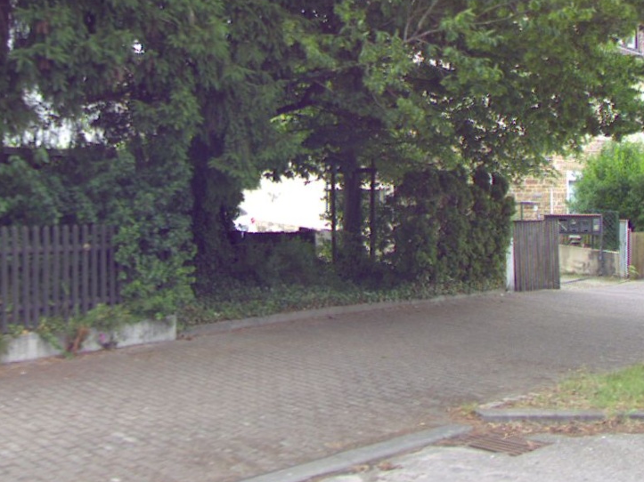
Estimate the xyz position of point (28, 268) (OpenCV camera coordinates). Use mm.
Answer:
(-2556, 239, 7460)

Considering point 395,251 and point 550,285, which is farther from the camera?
point 550,285

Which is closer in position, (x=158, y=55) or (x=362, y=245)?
(x=158, y=55)

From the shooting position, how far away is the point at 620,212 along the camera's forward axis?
78.5 feet

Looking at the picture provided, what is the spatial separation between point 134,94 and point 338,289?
4581 millimetres

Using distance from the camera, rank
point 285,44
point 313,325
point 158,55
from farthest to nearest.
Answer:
point 313,325, point 285,44, point 158,55

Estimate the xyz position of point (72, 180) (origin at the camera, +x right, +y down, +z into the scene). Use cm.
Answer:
(-251, -58, 864)

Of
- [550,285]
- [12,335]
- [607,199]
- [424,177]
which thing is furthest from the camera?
[607,199]

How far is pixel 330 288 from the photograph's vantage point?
1203 centimetres

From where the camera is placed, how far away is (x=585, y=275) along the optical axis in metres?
19.7

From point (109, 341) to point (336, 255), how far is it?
684cm

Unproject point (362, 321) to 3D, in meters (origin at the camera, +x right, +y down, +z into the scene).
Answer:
(0.44, 0.91, 10.77)

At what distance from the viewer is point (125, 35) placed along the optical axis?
7562 mm

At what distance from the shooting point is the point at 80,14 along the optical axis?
7676 millimetres

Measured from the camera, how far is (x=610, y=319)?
40.1 feet

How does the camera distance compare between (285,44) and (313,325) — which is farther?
(313,325)

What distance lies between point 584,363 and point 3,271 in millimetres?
5542

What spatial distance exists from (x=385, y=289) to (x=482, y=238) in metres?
2.13

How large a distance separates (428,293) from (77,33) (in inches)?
278

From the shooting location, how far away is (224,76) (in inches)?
340

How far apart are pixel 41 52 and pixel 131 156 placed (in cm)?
173

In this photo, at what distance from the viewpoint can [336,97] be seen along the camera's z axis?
9433 mm

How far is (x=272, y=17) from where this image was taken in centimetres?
924
